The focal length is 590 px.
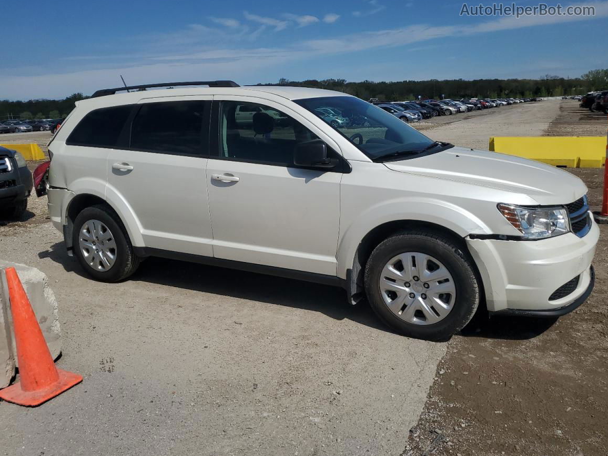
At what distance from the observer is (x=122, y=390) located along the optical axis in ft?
12.6

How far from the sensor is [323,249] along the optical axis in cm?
470

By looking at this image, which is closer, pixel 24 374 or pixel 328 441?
pixel 328 441

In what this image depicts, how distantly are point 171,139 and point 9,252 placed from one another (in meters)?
3.62

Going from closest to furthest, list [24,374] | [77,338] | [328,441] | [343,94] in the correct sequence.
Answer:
[328,441], [24,374], [77,338], [343,94]

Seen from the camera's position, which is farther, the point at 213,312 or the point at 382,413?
the point at 213,312

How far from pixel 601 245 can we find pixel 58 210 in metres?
5.95

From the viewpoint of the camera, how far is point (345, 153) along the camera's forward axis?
4.58 m

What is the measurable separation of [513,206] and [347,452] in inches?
78.2

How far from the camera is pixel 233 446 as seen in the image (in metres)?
3.21

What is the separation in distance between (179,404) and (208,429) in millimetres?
366

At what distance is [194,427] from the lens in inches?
134

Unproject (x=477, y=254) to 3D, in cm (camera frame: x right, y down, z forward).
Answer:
(120, 19, 412)

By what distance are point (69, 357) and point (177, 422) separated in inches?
54.7

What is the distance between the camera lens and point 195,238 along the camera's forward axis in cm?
529

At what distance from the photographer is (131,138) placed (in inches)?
222

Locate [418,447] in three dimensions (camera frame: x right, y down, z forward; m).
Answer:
(0.61, 1.16, 3.15)

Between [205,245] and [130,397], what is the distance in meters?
1.77

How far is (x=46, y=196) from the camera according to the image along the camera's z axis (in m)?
12.6

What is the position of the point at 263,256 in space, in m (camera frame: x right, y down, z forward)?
(-0.34, 0.24, 4.96)

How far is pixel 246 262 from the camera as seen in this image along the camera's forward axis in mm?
5083

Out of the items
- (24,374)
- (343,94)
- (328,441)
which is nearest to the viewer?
(328,441)

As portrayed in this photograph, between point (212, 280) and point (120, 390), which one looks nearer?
point (120, 390)
